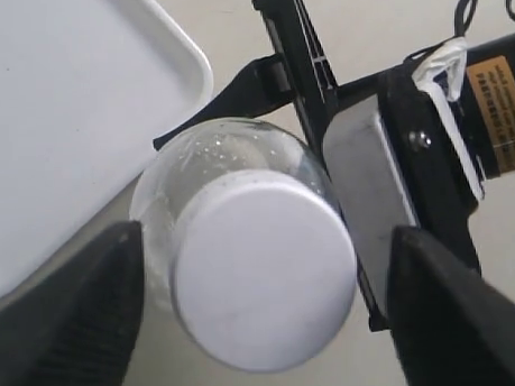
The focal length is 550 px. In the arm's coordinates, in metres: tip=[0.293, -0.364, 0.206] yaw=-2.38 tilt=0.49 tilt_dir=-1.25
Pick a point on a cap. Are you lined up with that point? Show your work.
Cap: pixel (263, 272)
Going straight down, the gripper lands at: (274, 265)
Error right in the image ≈ -0.004 m
Error up in the image ≈ -0.001 m
Image right, in the arm's axes = (cos(yaw), sin(yaw)) = (cos(-2.38), sin(-2.38)) = (-0.724, -0.690)
Image up, in the arm's axes = (-sin(yaw), cos(yaw)) = (0.690, -0.724)
Move = error right · image right + error up · image up = -0.004 · (-0.724, -0.690) + (-0.001) · (0.690, -0.724) = (0.002, 0.003) m
New position = tip + move = (0.293, -0.364) + (0.002, 0.003) = (0.295, -0.361) m
Distance to move = √(0.002² + 0.003²) = 0.004 m
Lined up (within 0.02 m)? 0.004 < 0.02, so yes
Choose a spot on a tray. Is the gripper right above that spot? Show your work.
Tray: pixel (23, 76)
Going straight down, the gripper lands at: (274, 265)
Error right in the image ≈ -0.097 m
Error up in the image ≈ 0.073 m
Image right, in the arm's axes = (cos(yaw), sin(yaw)) = (cos(-2.38), sin(-2.38)) = (-0.724, -0.690)
Image up, in the arm's axes = (-sin(yaw), cos(yaw)) = (0.690, -0.724)
Move = error right · image right + error up · image up = -0.097 · (-0.724, -0.690) + 0.073 · (0.690, -0.724) = (0.121, 0.014) m
New position = tip + move = (0.293, -0.364) + (0.121, 0.014) = (0.414, -0.350) m
Distance to move = √(0.121² + 0.014²) = 0.122 m
Lined up (within 0.02 m)? 0.122 ≥ 0.02, so no
